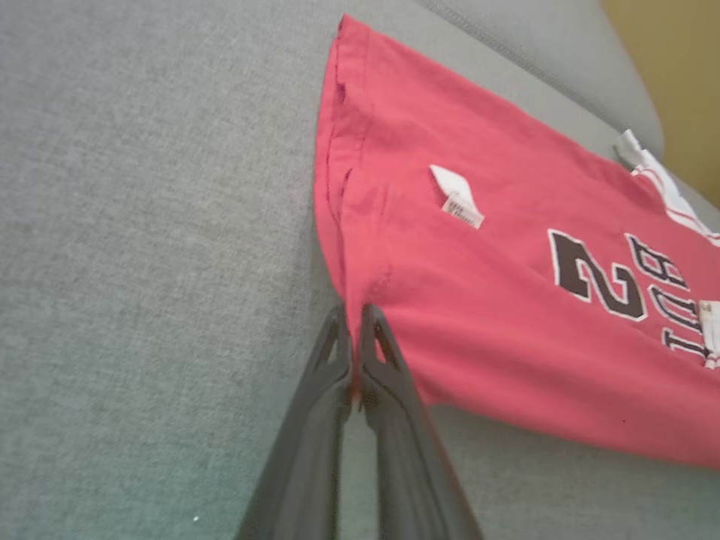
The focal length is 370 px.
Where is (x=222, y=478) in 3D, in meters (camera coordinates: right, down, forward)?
(-0.045, 0.068, 0.114)

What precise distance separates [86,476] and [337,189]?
5.37 inches

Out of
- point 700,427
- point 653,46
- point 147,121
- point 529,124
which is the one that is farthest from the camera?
point 653,46

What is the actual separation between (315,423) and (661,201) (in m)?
0.38

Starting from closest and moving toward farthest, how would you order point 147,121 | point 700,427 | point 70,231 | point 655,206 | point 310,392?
point 310,392, point 70,231, point 147,121, point 700,427, point 655,206

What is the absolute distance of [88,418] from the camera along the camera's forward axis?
0.344 feet

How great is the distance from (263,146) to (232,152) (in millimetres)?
15

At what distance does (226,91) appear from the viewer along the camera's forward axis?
0.17 m

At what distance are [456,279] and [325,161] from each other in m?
0.08

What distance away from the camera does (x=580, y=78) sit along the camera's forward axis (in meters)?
0.56

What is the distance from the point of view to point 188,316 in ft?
0.41

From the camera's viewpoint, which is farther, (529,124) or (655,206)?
(655,206)

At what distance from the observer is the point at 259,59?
189 mm

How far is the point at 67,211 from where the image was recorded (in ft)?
0.40

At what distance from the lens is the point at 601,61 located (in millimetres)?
618

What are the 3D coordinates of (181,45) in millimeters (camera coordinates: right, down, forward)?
(-83, -105, 171)

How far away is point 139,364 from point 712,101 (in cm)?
95.8

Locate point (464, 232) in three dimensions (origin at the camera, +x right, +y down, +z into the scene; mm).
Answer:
(52, -19, 182)

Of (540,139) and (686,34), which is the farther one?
(686,34)

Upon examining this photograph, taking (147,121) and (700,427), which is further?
(700,427)

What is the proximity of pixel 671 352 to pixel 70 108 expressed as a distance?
0.32m

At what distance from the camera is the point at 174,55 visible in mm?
166

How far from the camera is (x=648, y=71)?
0.79 m
